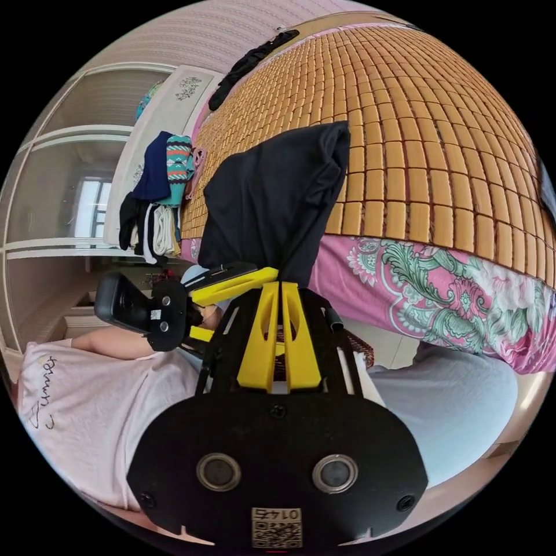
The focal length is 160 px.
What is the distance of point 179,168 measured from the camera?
47.0 cm

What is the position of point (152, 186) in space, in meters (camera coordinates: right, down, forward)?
(-0.533, -0.405, 0.479)

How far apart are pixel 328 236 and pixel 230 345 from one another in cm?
16.0

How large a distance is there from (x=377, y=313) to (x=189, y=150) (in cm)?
81.0

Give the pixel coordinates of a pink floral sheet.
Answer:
(440, 289)

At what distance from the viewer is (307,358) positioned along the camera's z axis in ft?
0.216

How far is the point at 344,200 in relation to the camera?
6.41 inches

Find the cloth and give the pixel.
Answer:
[272, 208]

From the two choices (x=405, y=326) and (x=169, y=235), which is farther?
(x=169, y=235)

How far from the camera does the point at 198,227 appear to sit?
0.501m

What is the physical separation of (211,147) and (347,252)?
705 mm

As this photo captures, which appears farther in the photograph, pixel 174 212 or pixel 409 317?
pixel 174 212

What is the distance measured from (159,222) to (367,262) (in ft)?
2.863

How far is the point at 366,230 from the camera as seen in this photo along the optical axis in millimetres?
147

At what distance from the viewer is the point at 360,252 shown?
0.515 ft

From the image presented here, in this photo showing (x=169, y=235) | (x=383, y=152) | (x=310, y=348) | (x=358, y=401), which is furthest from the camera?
(x=169, y=235)

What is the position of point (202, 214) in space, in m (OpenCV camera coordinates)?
(-0.256, -0.228, 0.479)

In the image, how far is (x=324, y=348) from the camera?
70mm

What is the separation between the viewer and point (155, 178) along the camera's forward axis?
0.466m
